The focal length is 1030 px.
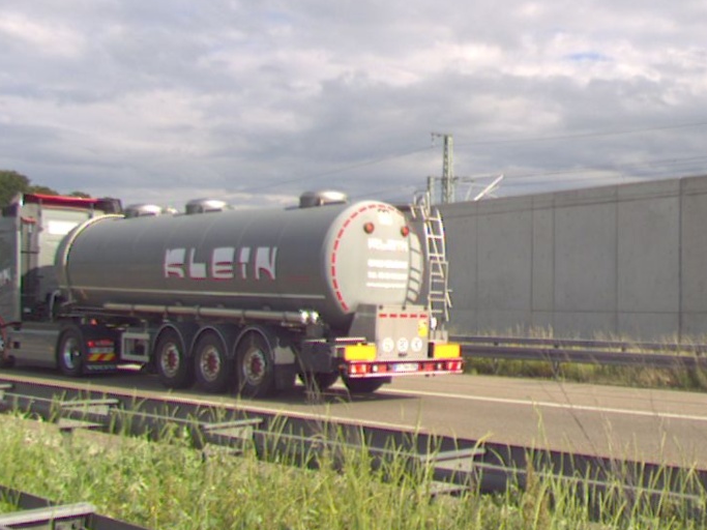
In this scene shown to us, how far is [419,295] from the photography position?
14.8 meters

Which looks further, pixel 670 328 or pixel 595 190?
pixel 595 190

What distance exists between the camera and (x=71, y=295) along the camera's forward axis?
23.1 meters

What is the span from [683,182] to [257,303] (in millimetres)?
14578

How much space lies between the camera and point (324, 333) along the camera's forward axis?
19.4m

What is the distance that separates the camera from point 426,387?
17.1 metres

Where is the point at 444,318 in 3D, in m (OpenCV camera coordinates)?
(1.30, 0.74, 14.73)

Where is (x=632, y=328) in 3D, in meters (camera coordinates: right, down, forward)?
(7.96, 1.77, 28.67)

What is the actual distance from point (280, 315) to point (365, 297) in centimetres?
175

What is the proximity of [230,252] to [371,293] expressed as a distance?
11.9 ft

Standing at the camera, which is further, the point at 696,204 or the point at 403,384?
the point at 696,204

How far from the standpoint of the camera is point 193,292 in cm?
1937

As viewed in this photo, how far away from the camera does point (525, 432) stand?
507 inches

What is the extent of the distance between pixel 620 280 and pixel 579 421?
52.9 feet

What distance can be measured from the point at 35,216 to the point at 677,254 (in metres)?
16.2

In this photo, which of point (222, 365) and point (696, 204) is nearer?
point (222, 365)

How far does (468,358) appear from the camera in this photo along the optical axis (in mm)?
14383

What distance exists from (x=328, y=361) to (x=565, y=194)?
55.5 ft

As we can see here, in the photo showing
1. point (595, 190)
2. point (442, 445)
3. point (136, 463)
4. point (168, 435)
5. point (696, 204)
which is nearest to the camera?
point (168, 435)

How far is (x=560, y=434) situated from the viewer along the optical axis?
40.4 ft

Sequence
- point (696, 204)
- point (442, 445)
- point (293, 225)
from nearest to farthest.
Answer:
point (442, 445), point (293, 225), point (696, 204)

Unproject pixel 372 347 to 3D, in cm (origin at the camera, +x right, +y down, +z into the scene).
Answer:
(29, 119, 1542)

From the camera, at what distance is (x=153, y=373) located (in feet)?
66.2
